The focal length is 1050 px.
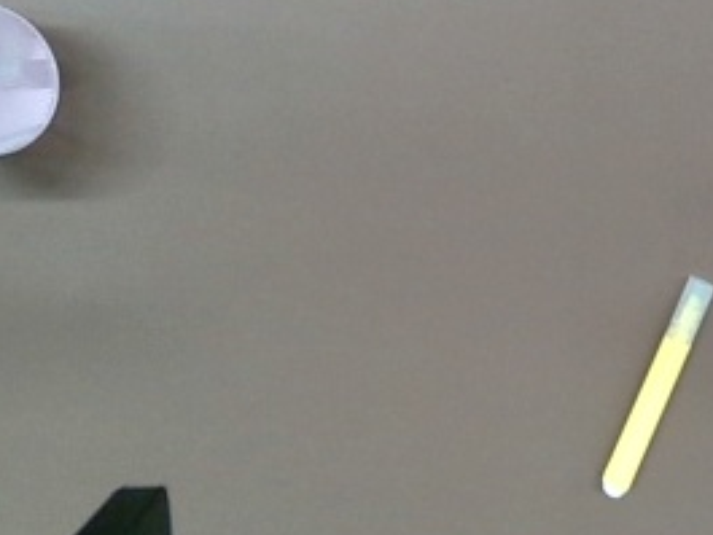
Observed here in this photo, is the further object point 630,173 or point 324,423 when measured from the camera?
point 324,423

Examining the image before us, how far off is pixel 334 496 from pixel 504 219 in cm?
19.0

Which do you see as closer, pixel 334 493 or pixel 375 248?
pixel 375 248

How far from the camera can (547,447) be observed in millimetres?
593

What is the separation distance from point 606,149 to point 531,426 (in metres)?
0.163

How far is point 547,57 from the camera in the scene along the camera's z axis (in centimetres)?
53.2

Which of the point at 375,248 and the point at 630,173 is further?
the point at 375,248

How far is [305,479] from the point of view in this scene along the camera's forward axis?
2.054 ft

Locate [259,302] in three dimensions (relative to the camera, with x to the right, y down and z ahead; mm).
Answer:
(-51, 18, 601)

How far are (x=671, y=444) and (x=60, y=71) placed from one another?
391 mm

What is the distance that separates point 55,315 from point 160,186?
0.320 ft

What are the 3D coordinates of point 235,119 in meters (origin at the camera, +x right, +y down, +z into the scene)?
(-0.063, -0.080, 0.575)

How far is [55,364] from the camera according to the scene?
2.084ft

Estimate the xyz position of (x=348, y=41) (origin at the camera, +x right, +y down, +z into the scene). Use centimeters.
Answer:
(-0.4, -11.9, 55.1)

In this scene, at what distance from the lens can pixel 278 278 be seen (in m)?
0.595

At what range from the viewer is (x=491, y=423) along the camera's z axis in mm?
595

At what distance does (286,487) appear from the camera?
24.80 inches

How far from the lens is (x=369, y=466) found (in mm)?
616

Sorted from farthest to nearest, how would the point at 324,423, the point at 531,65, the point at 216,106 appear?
the point at 324,423 > the point at 216,106 > the point at 531,65

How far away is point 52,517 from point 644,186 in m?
0.391

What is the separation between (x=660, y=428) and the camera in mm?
576

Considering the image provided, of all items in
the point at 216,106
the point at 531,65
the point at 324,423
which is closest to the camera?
the point at 531,65

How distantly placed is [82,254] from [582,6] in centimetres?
30.6
